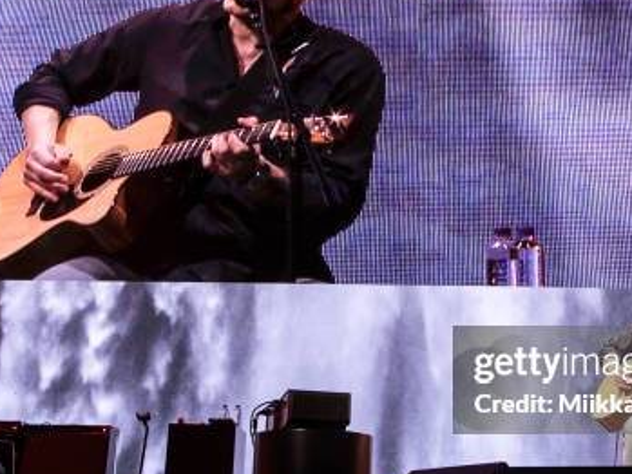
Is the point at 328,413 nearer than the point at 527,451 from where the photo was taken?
Yes

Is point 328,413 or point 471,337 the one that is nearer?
point 328,413

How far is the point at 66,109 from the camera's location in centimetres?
377

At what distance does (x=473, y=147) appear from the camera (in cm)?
369

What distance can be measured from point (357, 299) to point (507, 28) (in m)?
1.32

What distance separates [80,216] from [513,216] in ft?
5.55

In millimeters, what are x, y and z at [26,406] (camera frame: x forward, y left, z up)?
(3484, 1094, -641)

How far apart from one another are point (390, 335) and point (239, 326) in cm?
58

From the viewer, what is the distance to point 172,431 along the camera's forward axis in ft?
10.1

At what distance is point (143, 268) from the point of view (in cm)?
355

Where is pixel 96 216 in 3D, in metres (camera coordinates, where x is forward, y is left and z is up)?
(3.54, 0.84, 0.08)

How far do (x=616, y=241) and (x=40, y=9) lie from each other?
254 centimetres

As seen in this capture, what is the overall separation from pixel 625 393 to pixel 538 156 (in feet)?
3.27

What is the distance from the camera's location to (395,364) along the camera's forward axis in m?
3.47

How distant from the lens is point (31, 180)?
12.0 feet

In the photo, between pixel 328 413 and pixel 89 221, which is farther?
pixel 89 221

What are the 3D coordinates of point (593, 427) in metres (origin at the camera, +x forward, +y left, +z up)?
(3.40, -1.05, -0.72)

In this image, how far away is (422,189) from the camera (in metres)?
3.65

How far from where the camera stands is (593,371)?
11.3 feet

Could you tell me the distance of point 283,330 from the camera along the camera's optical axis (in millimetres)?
3505

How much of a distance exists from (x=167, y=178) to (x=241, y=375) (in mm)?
814
